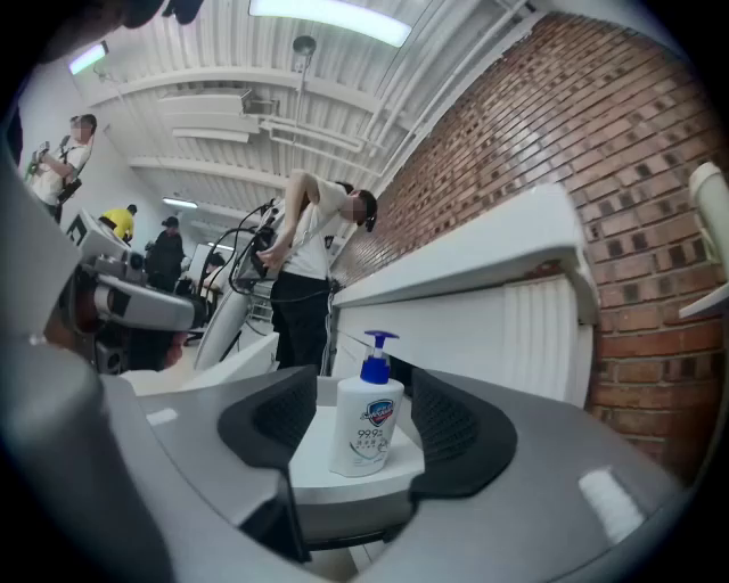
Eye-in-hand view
Of the point at [371, 182] and the point at [354, 129], the lower depth value goes to the point at [354, 129].
The point at [316, 167] is at a depth of 2.33 m.
Comparing the point at [429, 423] and the point at [270, 150], the smaller distance from the camera belongs to the point at [429, 423].
Measured from the camera, the point at [517, 244] is 0.09 m away.
